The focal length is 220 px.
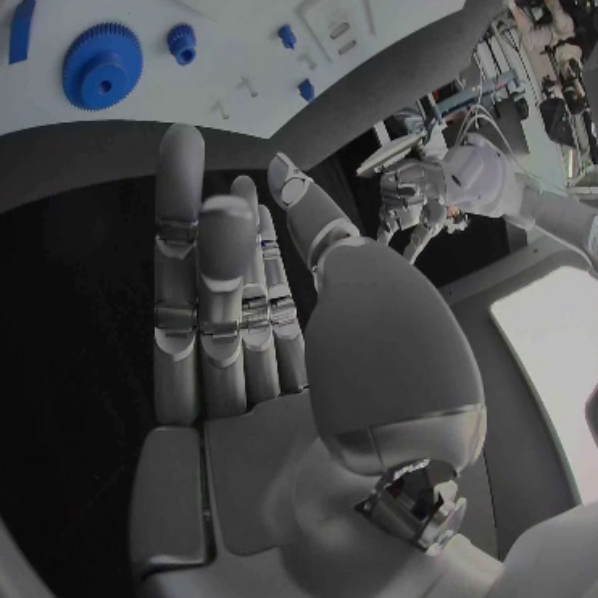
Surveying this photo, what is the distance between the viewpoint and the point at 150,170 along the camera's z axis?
244 mm

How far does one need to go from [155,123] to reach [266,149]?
0.274 meters

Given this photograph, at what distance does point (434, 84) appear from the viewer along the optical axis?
16.43 inches

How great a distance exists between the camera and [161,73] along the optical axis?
121 mm

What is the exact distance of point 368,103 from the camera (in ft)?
1.374

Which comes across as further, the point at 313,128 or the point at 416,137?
the point at 416,137

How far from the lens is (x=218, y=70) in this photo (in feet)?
0.505

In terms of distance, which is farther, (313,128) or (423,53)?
(313,128)

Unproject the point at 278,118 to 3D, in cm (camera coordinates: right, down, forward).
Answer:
(-3.8, -23.3, 30.2)

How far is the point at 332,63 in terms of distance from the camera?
8.69 inches

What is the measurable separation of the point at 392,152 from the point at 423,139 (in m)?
0.256

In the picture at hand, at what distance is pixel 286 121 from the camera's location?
32.4 cm

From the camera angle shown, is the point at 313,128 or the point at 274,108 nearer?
the point at 274,108

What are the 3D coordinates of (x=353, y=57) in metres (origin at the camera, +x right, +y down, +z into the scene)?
(0.071, -0.261, 0.212)

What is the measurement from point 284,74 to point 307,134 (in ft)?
0.826

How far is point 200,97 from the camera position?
17.5 cm

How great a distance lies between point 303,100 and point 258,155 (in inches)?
6.48

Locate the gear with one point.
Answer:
[94, 60]
